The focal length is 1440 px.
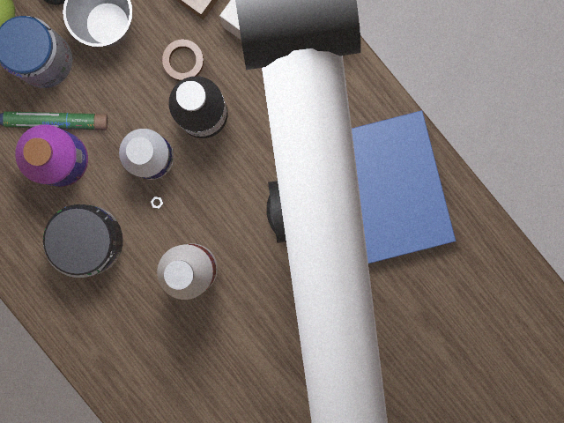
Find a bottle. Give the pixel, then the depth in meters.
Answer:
(198, 107), 1.485 meters

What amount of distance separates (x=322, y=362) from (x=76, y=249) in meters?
0.733

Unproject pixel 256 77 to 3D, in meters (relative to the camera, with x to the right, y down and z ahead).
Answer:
(-0.030, -0.160, 1.717)

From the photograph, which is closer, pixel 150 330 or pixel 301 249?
pixel 301 249

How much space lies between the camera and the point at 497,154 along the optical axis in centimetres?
266.6

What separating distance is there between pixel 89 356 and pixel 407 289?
0.387 m

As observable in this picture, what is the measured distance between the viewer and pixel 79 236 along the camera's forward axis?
162.0 cm

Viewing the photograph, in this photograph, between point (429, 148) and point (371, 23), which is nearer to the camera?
point (429, 148)

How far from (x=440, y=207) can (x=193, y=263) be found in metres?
0.320

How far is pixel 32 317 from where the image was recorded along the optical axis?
171.3 centimetres

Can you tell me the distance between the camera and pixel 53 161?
1.573 metres

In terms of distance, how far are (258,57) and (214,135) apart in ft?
2.764

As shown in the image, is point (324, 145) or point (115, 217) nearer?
point (324, 145)

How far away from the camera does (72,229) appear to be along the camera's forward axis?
5.316 feet

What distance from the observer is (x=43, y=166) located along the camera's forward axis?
157.0 cm

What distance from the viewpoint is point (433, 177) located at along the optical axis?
1.683 m

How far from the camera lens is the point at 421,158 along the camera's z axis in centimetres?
168.3

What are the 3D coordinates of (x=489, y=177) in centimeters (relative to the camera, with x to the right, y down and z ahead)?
(38.4, -6.3, 266.5)
